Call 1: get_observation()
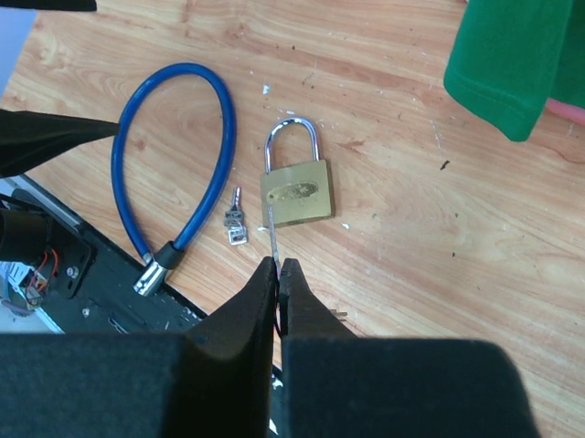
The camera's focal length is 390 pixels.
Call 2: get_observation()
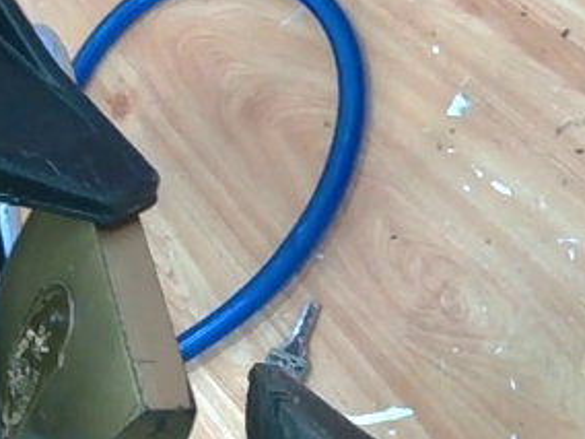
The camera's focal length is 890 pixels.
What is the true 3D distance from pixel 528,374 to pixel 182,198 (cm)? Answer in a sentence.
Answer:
Going straight from pixel 528,374 to pixel 182,198 covers 17.6 cm.
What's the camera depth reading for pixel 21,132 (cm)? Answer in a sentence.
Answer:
Along the camera's viewing axis, pixel 21,132 is 13.1 cm out.
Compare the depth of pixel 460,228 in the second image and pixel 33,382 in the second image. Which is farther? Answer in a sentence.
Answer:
Between pixel 460,228 in the second image and pixel 33,382 in the second image, the one lying at greater depth is pixel 460,228 in the second image.
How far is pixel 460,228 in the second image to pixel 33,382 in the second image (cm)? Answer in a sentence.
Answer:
A straight line from pixel 460,228 in the second image to pixel 33,382 in the second image would be 26.6 cm long.
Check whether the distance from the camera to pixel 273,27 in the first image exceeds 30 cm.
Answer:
yes
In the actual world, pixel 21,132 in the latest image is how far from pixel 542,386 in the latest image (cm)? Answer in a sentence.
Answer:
The 3D distance between pixel 21,132 in the latest image and pixel 542,386 in the latest image comes to 27.3 cm.
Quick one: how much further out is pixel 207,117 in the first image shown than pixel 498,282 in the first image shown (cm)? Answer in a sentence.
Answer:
Seen from the camera, pixel 207,117 in the first image shown lies further off than pixel 498,282 in the first image shown by about 14.7 cm.
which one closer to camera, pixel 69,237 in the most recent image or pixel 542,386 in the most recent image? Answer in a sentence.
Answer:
Pixel 69,237 in the most recent image and pixel 542,386 in the most recent image differ in depth, and the closer of them is pixel 69,237 in the most recent image.
